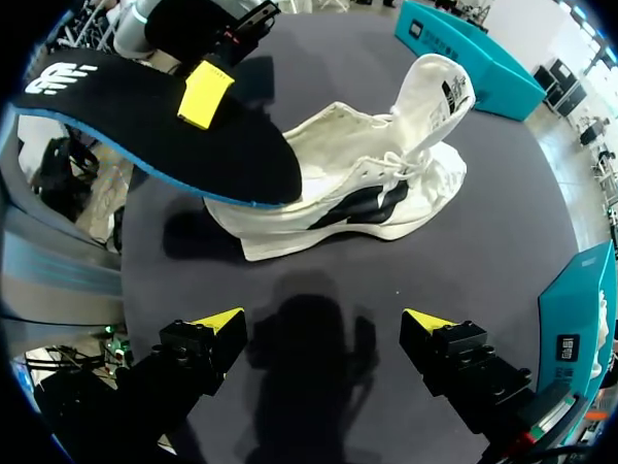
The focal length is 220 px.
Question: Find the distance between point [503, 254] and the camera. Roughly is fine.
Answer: That's 23cm.

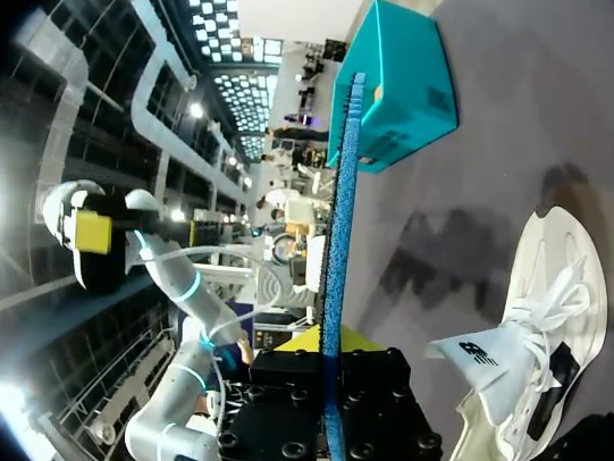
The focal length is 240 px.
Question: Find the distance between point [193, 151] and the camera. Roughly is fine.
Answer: That's 691cm.

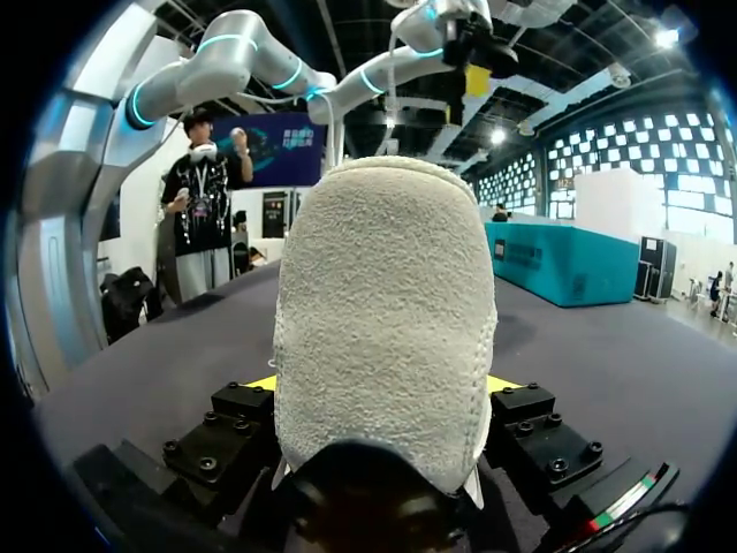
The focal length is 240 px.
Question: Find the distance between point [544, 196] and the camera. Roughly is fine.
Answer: That's 522cm.

